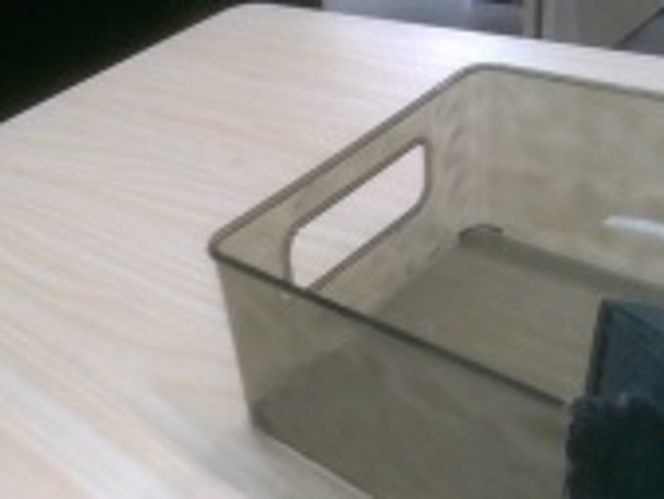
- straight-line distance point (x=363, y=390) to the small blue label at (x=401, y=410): no small blue label in view
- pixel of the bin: (x=359, y=343)
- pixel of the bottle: not visible
